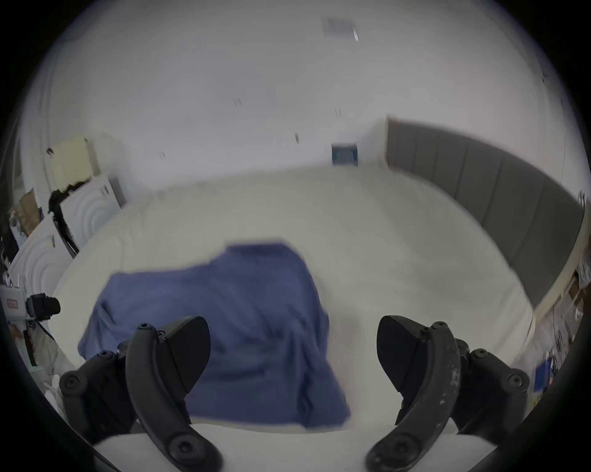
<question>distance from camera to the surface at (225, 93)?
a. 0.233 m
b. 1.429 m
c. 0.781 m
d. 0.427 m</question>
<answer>c</answer>
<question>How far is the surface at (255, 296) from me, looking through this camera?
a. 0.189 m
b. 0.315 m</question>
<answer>b</answer>
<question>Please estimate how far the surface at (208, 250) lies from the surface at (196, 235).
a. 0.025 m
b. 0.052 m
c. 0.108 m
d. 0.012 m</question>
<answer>c</answer>
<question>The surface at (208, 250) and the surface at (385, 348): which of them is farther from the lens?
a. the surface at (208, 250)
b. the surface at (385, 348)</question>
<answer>a</answer>
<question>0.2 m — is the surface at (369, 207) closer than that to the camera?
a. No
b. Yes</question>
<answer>a</answer>
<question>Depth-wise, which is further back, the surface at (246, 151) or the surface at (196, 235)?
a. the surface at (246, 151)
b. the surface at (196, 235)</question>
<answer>a</answer>
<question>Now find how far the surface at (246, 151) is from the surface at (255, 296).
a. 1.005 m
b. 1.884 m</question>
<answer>a</answer>
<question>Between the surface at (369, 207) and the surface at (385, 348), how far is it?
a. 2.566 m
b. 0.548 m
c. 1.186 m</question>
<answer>b</answer>
